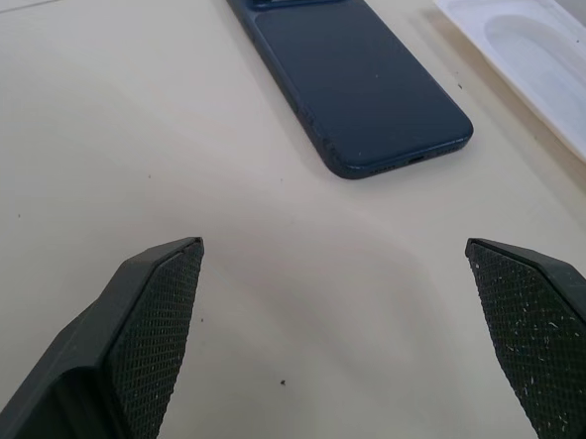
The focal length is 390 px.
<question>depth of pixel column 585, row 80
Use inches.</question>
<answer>roughly 8.4 in</answer>
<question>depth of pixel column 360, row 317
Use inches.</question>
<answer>roughly 4.9 in</answer>
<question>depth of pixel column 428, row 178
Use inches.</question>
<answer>roughly 6.5 in</answer>
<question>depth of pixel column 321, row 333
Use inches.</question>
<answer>roughly 4.7 in</answer>
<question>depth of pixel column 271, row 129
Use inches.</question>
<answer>roughly 6.6 in</answer>
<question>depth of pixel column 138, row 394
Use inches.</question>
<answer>roughly 2.6 in</answer>
